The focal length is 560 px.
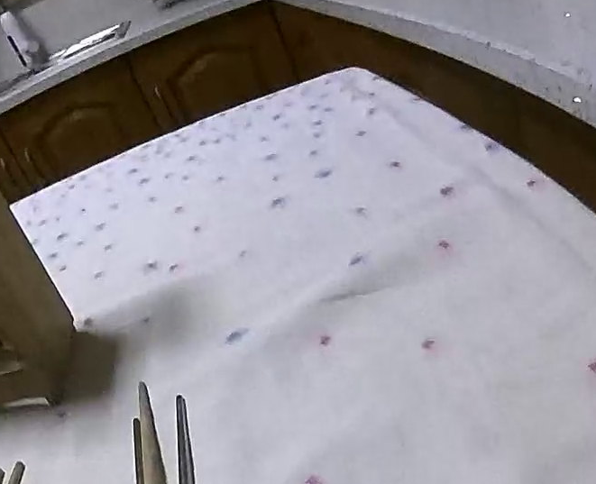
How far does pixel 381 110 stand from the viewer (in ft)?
1.532

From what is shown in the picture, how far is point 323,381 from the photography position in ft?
0.766

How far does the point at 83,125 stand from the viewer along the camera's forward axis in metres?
1.255

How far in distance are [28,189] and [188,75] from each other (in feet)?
1.627

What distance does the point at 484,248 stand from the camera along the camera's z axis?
27.7cm

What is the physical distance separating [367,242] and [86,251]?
0.228 m

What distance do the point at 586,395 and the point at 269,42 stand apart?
4.017ft

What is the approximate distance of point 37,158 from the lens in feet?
4.126

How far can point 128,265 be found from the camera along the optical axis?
373mm

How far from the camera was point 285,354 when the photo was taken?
0.834ft

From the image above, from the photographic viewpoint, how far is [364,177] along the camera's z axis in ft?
1.241

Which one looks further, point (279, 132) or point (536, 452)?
point (279, 132)

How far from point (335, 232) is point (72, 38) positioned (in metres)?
1.615

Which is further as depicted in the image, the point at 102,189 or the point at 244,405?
the point at 102,189

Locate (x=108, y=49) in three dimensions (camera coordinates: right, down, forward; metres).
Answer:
(-0.410, -0.462, 1.185)

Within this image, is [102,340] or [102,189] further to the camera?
[102,189]

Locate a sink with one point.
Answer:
(57, 46)

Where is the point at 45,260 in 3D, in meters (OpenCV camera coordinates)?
(-0.207, 0.011, 0.426)
